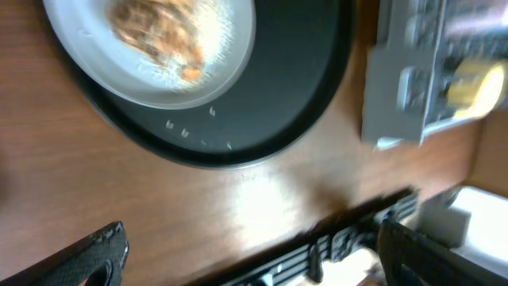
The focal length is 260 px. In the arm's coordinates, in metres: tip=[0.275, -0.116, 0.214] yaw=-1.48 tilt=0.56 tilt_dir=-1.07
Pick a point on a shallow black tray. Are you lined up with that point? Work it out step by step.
Shallow black tray: at (272, 106)
Where the gripper would land: (152, 131)
Offset right in the image ≈ 0.161 m
Offset up in the image ≈ 0.021 m
Image right, in the arm's axes = (cos(yaw), sin(yaw)) = (cos(-1.48), sin(-1.48)) = (0.091, -0.996)
Image up, in the arm's axes = (-sin(yaw), cos(yaw)) = (0.996, 0.091)
Move = offset right × image right + offset up × image up = 0.161 × (0.091, -0.996) + 0.021 × (0.996, 0.091) = (0.036, -0.158) m
Target = tip + move = (0.275, -0.116) + (0.036, -0.158) = (0.311, -0.274) m
Distance to move = √(0.036² + (-0.158)²) = 0.162 m
Lined up (within 0.02 m)? 0.162 ≥ 0.02, so no
